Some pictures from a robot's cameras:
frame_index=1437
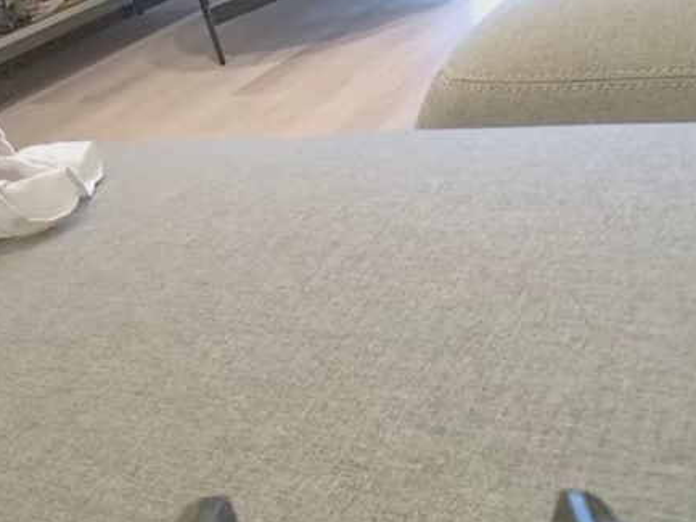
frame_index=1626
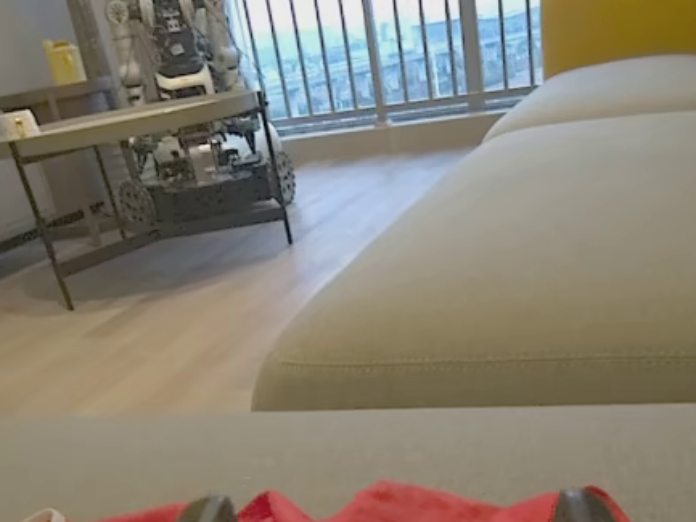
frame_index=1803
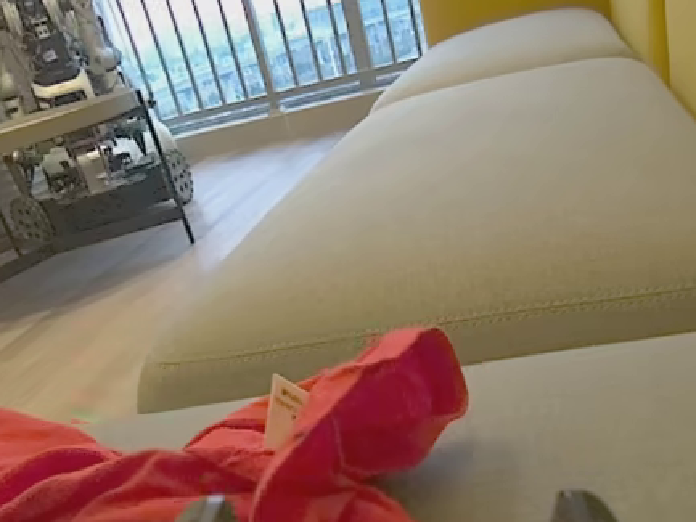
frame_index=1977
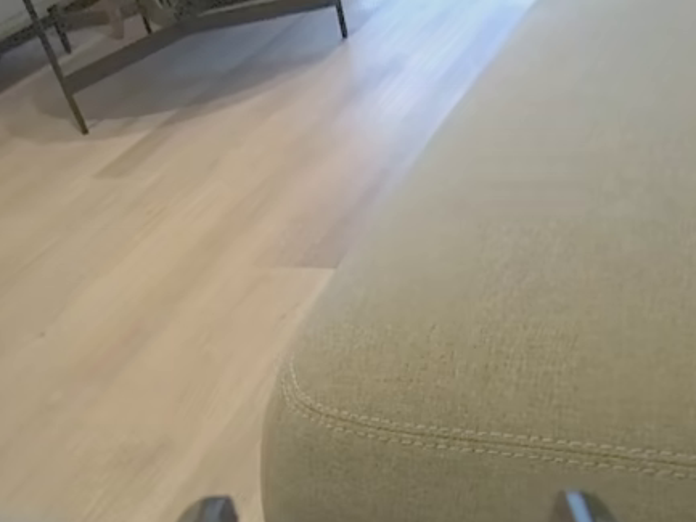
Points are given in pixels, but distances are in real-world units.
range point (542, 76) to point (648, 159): 7.0 inches.
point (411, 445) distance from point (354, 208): 34.0 inches.
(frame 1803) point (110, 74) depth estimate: 101.6 inches.
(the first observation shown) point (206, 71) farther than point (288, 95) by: 11.4 inches.
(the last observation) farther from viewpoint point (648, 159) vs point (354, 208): Point (354, 208).
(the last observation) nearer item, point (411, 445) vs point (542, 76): Point (411, 445).
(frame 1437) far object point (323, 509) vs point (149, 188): Point (149, 188).
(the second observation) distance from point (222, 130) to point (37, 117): 22.8 inches.
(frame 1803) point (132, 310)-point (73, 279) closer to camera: Point (132, 310).
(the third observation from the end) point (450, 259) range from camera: 30.2 inches.
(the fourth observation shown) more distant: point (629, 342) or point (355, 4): Point (355, 4).
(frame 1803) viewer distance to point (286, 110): 129.4 inches.
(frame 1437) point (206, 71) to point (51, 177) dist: 64.8 inches.
